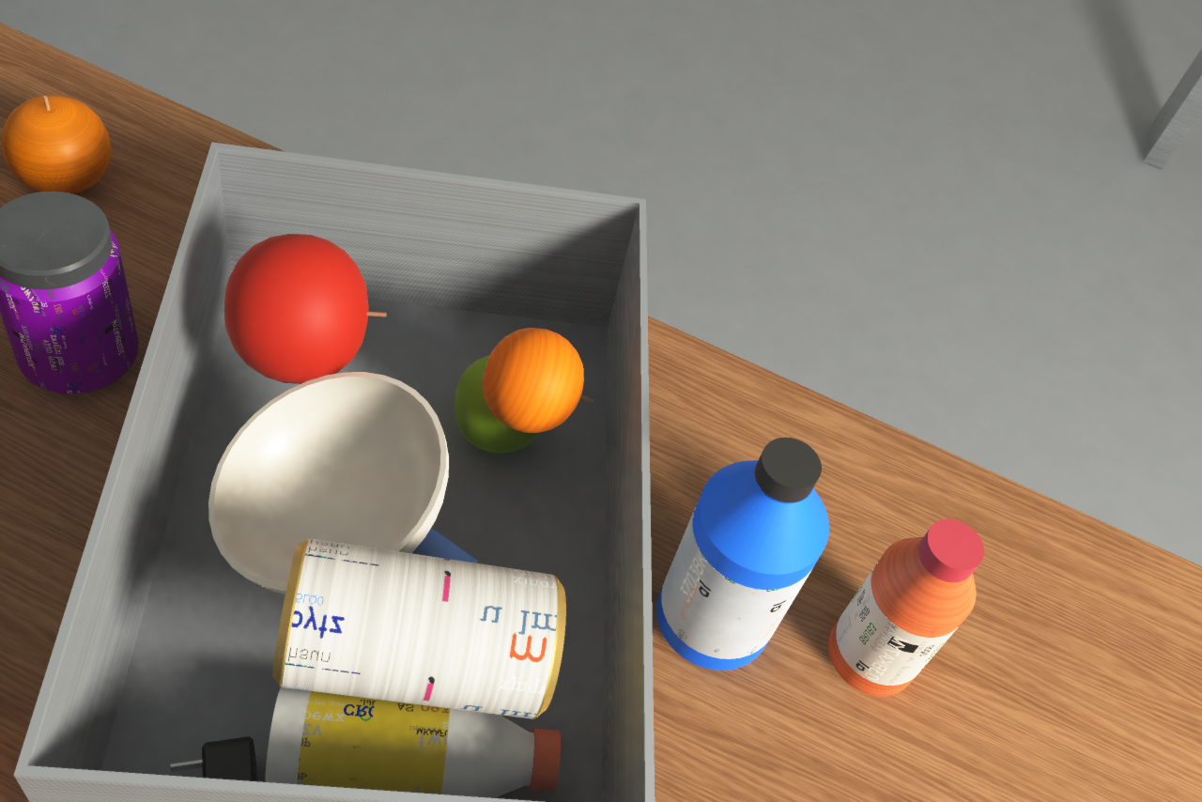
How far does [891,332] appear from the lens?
2092 millimetres

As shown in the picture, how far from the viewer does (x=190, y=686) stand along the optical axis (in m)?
0.638

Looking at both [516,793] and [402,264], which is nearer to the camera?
[516,793]

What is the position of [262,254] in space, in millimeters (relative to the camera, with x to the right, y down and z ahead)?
(-175, -76, 631)

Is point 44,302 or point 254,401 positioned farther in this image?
point 254,401

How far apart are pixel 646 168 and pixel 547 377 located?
1.639 metres

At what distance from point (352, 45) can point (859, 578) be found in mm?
1864

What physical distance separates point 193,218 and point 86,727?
277 millimetres

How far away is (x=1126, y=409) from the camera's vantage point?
207.3cm

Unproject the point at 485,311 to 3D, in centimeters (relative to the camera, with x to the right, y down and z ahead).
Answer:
(-7.9, -6.1, 82.6)

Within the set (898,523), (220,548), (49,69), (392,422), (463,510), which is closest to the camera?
(220,548)

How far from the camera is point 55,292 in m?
0.667

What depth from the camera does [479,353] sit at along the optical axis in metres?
0.805

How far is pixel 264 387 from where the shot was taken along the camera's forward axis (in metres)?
0.760

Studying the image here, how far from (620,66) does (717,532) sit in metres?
1.943

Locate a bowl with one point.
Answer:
(329,474)

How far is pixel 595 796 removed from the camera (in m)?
0.638

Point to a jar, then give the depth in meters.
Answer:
(64, 293), 0.669 meters

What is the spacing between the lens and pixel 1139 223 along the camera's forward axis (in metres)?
2.383
